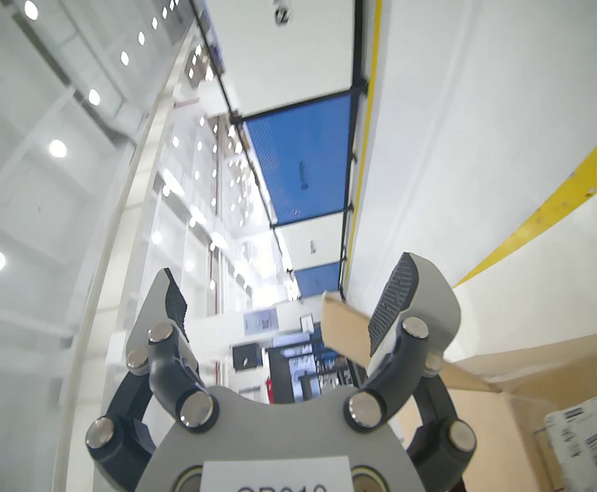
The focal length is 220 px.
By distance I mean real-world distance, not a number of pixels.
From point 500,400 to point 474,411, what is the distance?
37 mm

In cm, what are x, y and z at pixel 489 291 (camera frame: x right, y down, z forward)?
(28.5, 6.3, 31.5)

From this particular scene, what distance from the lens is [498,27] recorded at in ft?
2.204

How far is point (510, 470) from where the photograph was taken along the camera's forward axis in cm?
11.7

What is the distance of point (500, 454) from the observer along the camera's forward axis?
12.7cm

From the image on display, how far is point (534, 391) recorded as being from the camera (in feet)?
0.378

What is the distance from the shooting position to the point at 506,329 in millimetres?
292

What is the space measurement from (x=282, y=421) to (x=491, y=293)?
0.382m

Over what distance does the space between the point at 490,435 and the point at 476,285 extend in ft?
0.882

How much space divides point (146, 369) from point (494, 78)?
50.03 inches

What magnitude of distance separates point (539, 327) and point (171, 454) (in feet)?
1.192

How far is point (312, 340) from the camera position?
92.3 cm

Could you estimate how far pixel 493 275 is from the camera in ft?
0.992

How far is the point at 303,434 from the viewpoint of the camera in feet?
0.198

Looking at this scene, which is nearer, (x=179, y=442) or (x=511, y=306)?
(x=179, y=442)

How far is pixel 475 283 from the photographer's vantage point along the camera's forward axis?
345mm

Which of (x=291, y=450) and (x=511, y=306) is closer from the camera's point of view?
(x=291, y=450)

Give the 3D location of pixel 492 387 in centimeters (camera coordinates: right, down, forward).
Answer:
(12.2, 8.5, 13.0)

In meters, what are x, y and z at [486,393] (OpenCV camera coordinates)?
(0.122, 0.091, 0.135)
